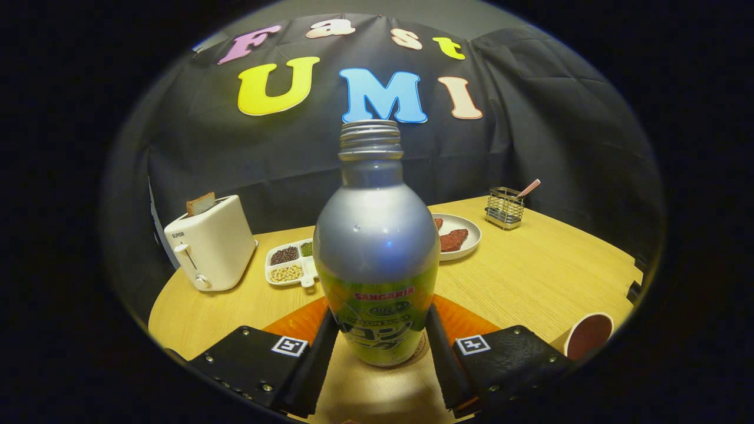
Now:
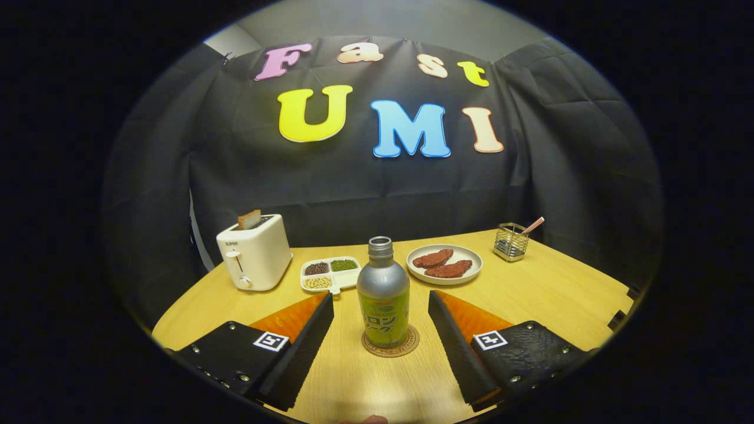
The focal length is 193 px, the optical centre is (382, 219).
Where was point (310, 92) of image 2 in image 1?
[273, 66]
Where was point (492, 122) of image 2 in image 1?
[470, 91]
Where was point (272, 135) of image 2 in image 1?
[230, 112]
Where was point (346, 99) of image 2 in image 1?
[312, 69]
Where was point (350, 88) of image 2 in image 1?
[317, 59]
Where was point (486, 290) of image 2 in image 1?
[491, 263]
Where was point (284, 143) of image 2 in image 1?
[243, 119]
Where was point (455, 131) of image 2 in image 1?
[431, 98]
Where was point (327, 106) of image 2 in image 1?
[291, 77]
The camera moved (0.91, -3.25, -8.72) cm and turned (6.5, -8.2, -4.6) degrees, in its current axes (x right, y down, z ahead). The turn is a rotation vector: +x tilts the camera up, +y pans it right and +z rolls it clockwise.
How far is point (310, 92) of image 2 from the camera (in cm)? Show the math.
Match in image 1: (273, 66)
Lens distortion: too large to triangulate
Depth ≈ 59.5 cm
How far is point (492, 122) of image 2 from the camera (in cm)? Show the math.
Match in image 1: (470, 91)
Lens distortion: too large to triangulate
Depth ≈ 78.4 cm
